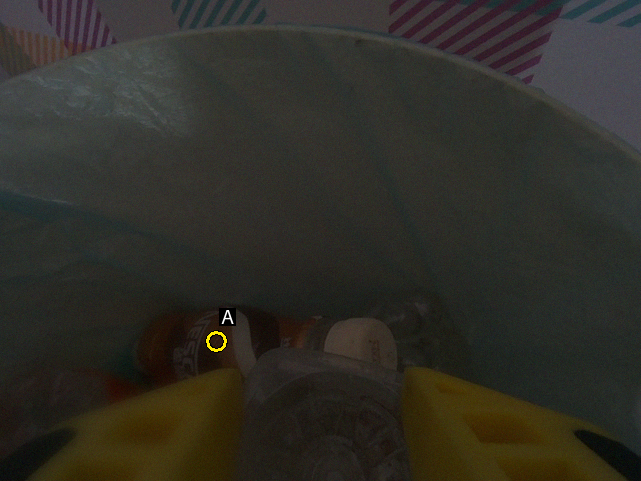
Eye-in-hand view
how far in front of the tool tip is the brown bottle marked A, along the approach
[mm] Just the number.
80
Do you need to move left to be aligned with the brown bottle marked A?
yes
